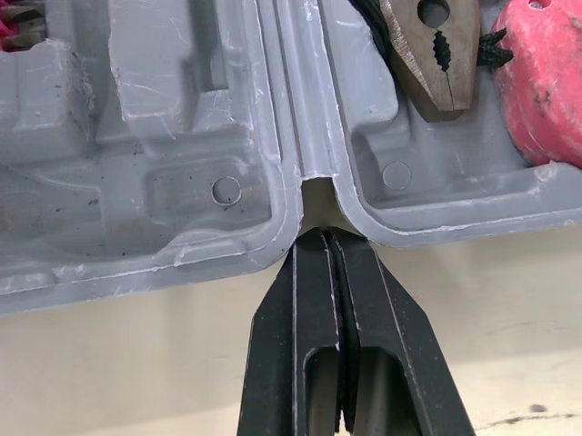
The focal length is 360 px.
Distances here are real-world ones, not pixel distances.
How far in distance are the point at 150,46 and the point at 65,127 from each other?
0.105ft

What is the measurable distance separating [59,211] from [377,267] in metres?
0.097

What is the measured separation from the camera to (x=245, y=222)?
0.353 feet

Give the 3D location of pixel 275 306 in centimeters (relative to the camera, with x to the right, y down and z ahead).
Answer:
(-0.2, 1.6, 6.5)

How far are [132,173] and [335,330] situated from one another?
8.2 cm

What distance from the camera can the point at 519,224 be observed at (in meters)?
0.083

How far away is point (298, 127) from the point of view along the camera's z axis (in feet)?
0.286

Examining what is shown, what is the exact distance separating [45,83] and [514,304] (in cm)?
15.6

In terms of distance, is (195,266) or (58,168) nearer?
(195,266)

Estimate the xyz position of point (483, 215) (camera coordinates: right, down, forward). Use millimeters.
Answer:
(46, 0, 84)

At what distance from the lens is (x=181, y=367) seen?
0.116m

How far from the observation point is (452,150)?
0.108 m

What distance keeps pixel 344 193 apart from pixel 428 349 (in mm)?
39

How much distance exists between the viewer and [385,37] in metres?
0.095

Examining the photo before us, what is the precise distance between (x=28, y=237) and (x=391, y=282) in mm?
105

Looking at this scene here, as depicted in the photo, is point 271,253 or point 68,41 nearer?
point 271,253

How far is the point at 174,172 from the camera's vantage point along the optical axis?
11.0 centimetres

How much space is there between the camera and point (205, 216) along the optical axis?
0.357 ft

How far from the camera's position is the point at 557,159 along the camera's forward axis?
90 millimetres

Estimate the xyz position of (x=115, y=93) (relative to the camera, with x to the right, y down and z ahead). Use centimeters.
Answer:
(-5.4, -3.9, 10.9)

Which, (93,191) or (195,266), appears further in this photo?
(93,191)
